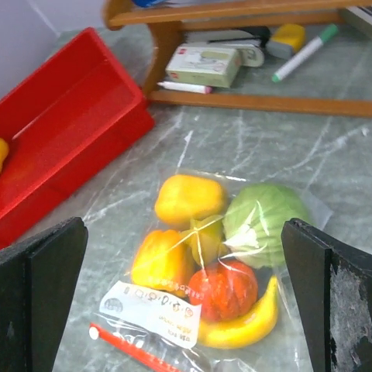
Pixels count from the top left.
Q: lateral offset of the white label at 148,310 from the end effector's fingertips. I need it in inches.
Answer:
2.0 inches left
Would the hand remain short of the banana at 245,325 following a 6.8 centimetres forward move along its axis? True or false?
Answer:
false
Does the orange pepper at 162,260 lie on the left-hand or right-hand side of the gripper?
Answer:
left
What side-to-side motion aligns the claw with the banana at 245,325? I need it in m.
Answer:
0.059 metres right
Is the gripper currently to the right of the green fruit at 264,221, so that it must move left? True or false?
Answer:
false
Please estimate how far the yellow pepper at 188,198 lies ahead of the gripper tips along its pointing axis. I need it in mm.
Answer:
around 178 millimetres
